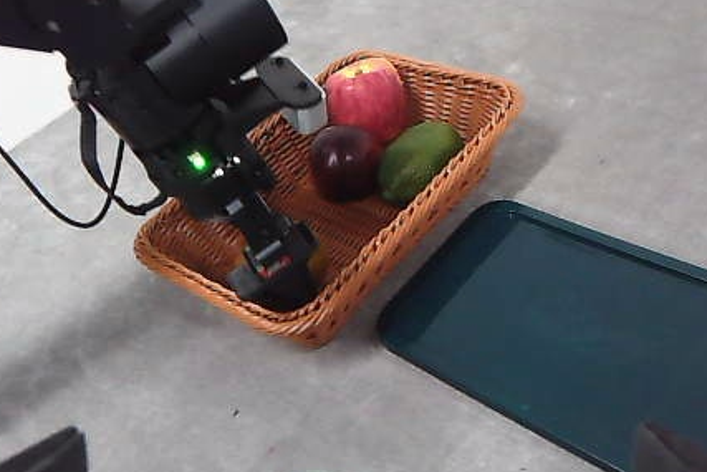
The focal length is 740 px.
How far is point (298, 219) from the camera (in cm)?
62.3
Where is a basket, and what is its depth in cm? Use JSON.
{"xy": [328, 211], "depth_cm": 62.1}
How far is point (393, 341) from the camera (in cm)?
52.2
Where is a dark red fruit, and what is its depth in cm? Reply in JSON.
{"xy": [346, 159], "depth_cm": 58.1}
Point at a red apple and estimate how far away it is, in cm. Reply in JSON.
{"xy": [371, 90], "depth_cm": 61.6}
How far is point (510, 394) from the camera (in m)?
0.473
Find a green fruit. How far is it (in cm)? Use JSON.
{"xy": [416, 156], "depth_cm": 56.5}
